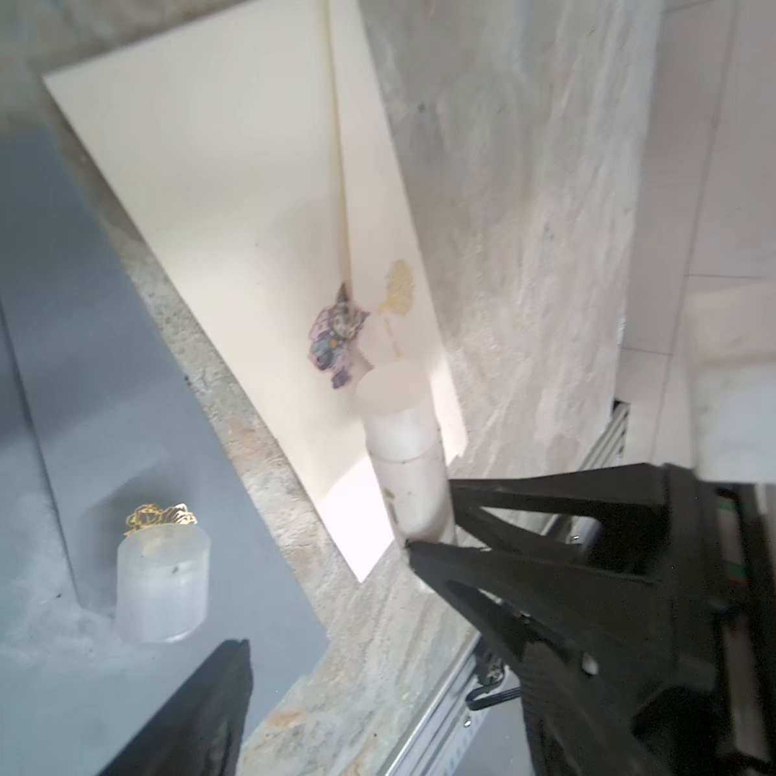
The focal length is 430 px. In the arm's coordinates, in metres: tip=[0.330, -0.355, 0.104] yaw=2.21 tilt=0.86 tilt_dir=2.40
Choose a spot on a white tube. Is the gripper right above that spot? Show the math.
White tube: pixel (394, 389)
Where the gripper would land: (192, 517)
Error right in the image ≈ 0.045 m
Error up in the image ≈ 0.042 m
Image right, in the arm's axes = (cos(yaw), sin(yaw)) = (cos(2.21), sin(2.21)) = (-0.597, 0.803)
Image up, in the arm's axes = (-sin(yaw), cos(yaw)) = (-0.803, -0.597)
Move = error right · image right + error up · image up = 0.045 · (-0.597, 0.803) + 0.042 · (-0.803, -0.597) = (-0.061, 0.011) m
New position = tip + move = (0.330, -0.355) + (-0.061, 0.011) = (0.269, -0.344) m
Distance to move = √((-0.061)² + 0.011²) = 0.062 m
Lined up (within 0.02 m)? 0.062 ≥ 0.02, so no
